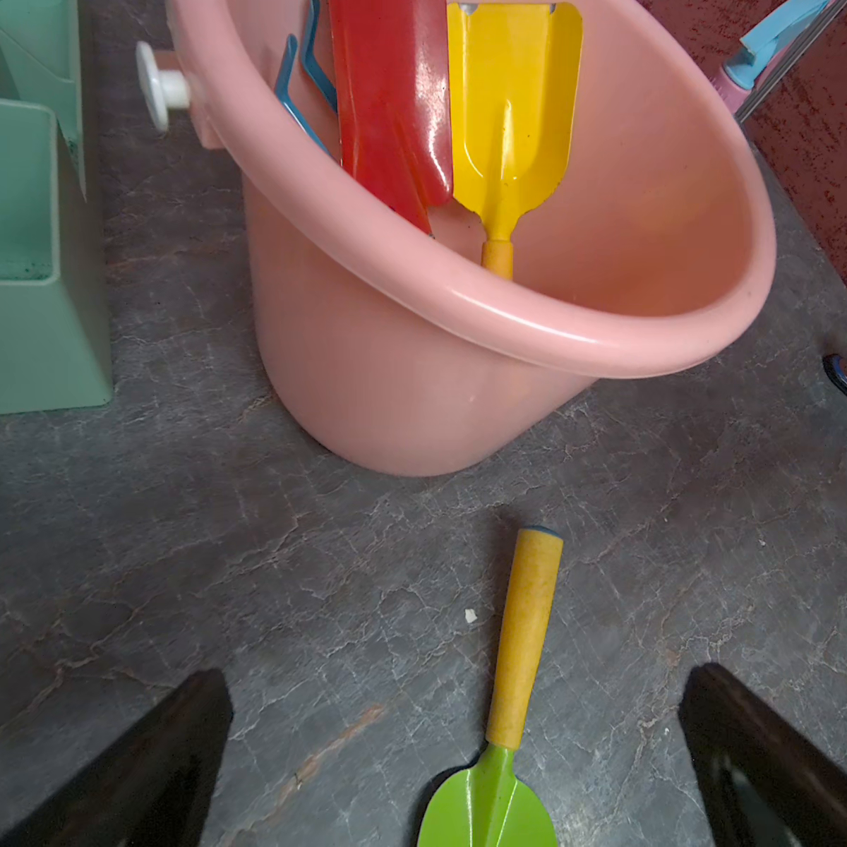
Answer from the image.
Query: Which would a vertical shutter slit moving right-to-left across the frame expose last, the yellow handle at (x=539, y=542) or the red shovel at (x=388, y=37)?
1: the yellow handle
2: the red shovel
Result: 2
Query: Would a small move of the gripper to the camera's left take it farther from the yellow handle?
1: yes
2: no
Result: 1
